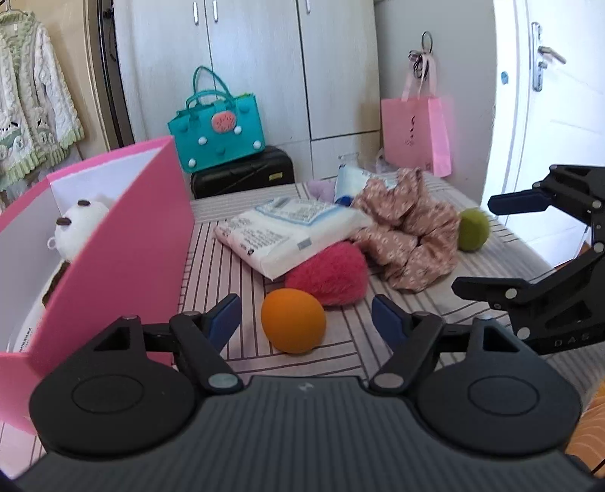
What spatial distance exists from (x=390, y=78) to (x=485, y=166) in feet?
2.00

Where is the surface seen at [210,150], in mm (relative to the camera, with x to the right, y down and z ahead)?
(-306, -271, 863)

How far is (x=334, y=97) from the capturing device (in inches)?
42.38

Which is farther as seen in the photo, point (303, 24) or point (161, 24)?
point (303, 24)

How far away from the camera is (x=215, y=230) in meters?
0.29

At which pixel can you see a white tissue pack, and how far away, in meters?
(291,231), 0.216 meters

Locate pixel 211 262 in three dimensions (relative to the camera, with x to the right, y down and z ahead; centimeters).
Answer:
(-9.0, 2.8, 26.4)

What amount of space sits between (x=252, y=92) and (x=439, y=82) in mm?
677

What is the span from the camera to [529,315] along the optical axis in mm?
108

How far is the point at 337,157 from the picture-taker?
122.7 cm

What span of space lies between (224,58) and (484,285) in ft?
3.51

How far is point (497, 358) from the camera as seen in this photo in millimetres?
60

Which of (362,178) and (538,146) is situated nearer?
(362,178)

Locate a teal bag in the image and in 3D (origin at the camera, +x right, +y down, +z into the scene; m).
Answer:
(217, 121), at (-0.270, -0.350, 0.807)

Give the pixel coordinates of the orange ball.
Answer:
[293,320]

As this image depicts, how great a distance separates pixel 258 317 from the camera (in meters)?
0.20

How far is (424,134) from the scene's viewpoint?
809 millimetres

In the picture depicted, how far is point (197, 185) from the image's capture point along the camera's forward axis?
86.7 centimetres

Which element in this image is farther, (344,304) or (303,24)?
(303,24)

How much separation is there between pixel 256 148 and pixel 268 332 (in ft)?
2.75

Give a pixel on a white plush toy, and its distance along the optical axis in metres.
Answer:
[81, 227], 0.238 metres

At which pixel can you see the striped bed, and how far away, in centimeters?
(235,273), 25.0 centimeters

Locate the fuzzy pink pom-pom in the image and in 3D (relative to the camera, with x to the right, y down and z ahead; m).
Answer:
(327,273), at (0.016, 0.027, 0.192)
